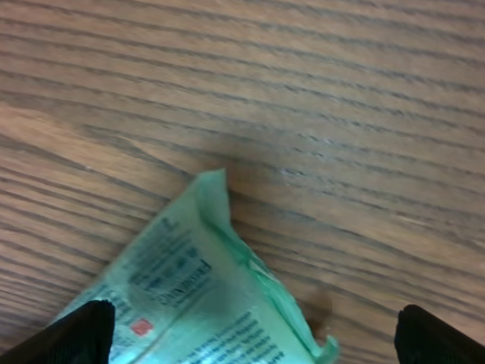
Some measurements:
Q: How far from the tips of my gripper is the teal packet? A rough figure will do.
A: Approximately 0.04m.
